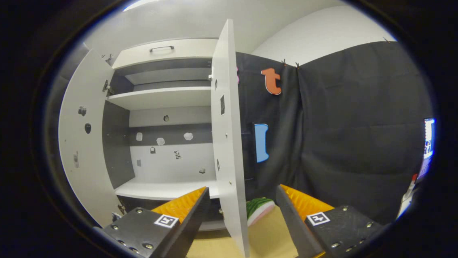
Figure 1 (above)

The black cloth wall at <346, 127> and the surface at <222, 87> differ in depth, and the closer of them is the surface at <222, 87>.
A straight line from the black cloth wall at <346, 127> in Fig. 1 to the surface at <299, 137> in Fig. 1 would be 39.4 centimeters long.
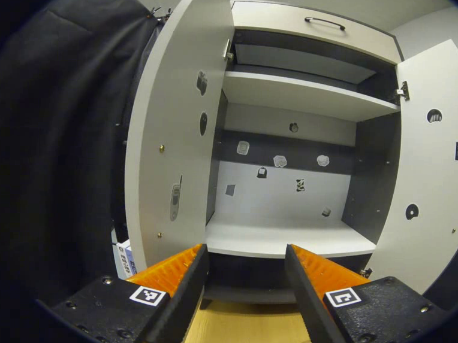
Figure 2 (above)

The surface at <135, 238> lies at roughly 12.9 centimeters from the camera.
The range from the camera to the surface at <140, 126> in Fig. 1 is 59.5 centimeters.
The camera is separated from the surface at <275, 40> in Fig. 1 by 138.1 centimeters.
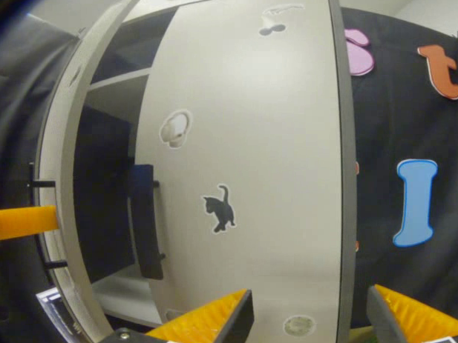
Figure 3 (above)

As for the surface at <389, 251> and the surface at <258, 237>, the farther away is the surface at <389, 251>.
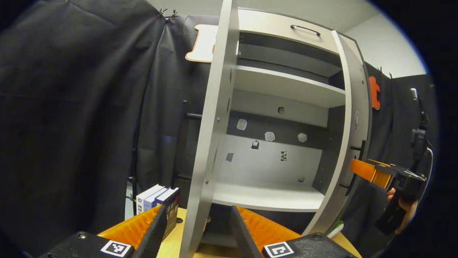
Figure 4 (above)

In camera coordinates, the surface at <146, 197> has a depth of 43.7 centimeters.
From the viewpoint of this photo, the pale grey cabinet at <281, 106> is 67.7 centimeters away.
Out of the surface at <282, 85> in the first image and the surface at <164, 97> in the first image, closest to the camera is the surface at <164, 97> in the first image.
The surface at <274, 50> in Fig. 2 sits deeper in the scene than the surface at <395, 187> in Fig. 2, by 10.9 centimeters.
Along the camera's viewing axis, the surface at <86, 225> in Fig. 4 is 32.2 centimeters out.
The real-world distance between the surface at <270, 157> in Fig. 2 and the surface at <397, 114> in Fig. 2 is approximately 43.2 centimeters.
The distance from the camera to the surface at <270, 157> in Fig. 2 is 62.3 centimeters.
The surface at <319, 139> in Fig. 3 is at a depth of 24.3 centimeters.
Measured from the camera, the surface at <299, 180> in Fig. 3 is 24.4 centimeters away.
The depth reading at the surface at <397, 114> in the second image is 33.8 centimeters.
